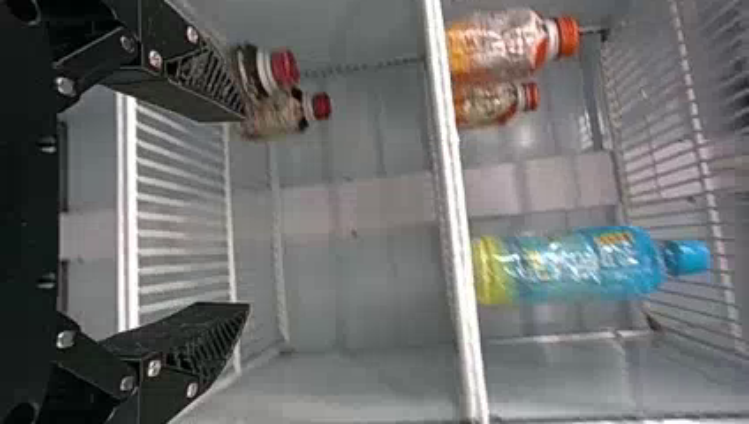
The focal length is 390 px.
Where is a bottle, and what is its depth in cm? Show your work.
Position in the image: (605, 262)
Edges: (589, 229), (592, 296)
Apparent span = √((592 - 589)² + (296 - 229)²) = 67 px
Physical span ≈ 5.8 cm
Depth = focal length × physical span / apparent span = 390 × 5.8 / 67 = 33.8 cm
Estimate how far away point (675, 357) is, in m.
0.43
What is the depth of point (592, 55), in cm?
62.1
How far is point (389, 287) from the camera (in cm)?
64.0
